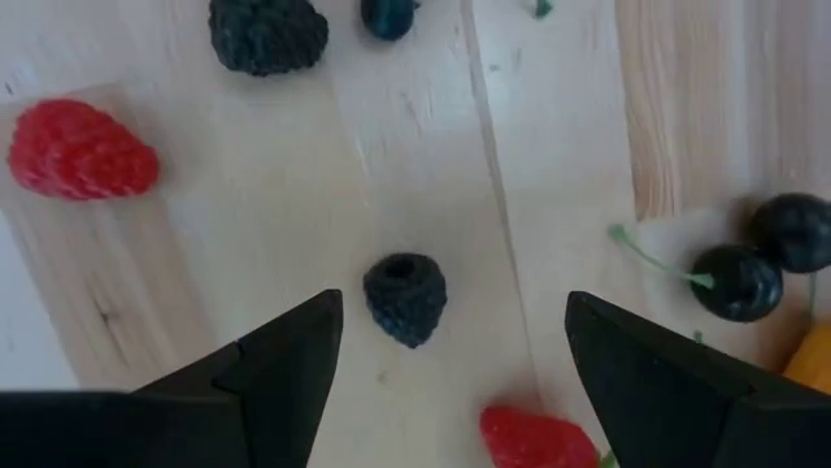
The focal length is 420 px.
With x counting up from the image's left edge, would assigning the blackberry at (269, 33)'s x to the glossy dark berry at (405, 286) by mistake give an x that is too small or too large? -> too small
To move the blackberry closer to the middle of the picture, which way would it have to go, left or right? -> right
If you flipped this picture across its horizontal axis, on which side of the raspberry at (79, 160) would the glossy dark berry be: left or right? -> right
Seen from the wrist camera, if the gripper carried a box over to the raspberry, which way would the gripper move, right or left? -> left
